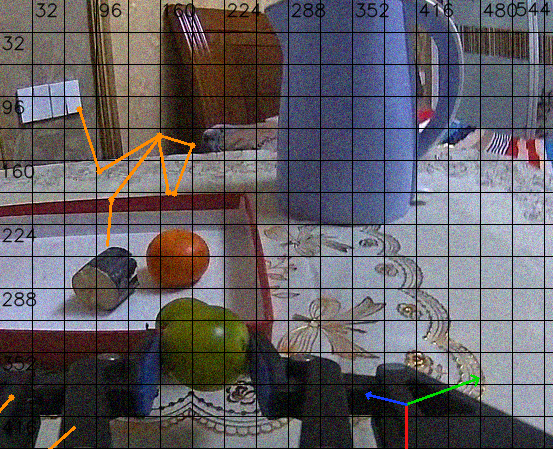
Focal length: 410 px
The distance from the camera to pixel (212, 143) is 1.191 m.
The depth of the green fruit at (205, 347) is 0.126 m.
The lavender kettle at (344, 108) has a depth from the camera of 0.375 m.
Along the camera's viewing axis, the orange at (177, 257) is 0.273 m out.
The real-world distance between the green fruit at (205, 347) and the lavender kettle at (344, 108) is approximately 0.301 m.
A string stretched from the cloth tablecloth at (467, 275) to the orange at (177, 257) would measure 0.226 m.
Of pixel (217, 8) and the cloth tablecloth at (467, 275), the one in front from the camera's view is the cloth tablecloth at (467, 275).
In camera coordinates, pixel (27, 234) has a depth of 0.351 m.
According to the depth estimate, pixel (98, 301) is 0.250 m from the camera.
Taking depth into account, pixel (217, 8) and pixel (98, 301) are 1.360 m apart.
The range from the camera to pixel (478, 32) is 2.969 m.
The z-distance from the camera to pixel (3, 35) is 0.782 m.
